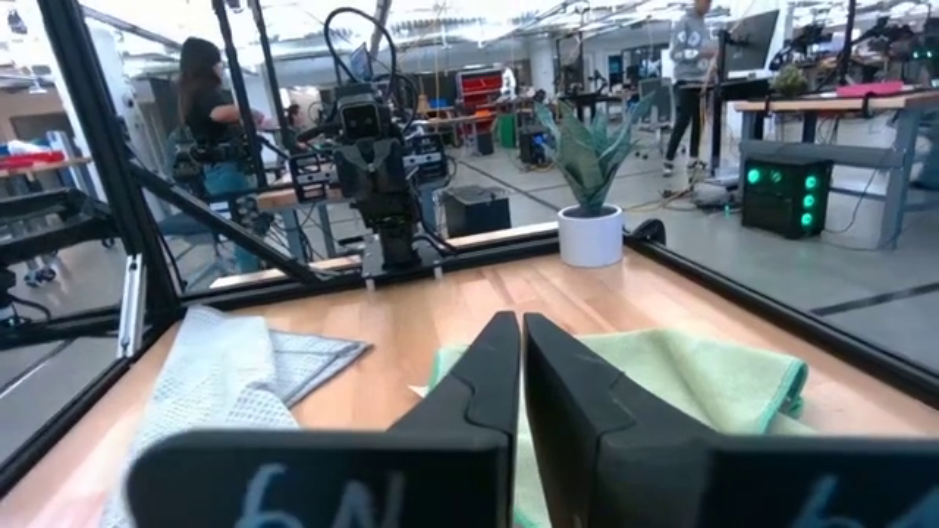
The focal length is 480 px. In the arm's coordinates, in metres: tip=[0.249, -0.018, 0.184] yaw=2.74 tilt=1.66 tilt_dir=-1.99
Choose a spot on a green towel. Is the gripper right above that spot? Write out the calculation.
Green towel: at (735, 383)
Where the gripper would land: below the image
Offset right in the image ≈ 0.176 m
Offset up in the image ≈ 0.231 m
Image right, in the arm's axes = (cos(yaw), sin(yaw)) = (cos(2.74), sin(2.74)) = (-0.920, 0.391)
Image up, in the arm's axes = (-sin(yaw), cos(yaw)) = (-0.391, -0.920)
Move = offset right × image right + offset up × image up = 0.176 × (-0.920, 0.391) + 0.231 × (-0.391, -0.920) = (-0.252, -0.144) m
Goal = tip + move = (0.249, -0.018) + (-0.252, -0.144) = (-0.003, -0.162) m
Distance to move = √((-0.252)² + (-0.144)²) = 0.290 m
Lined up (within 0.02 m)? 0.290 ≥ 0.02, so no
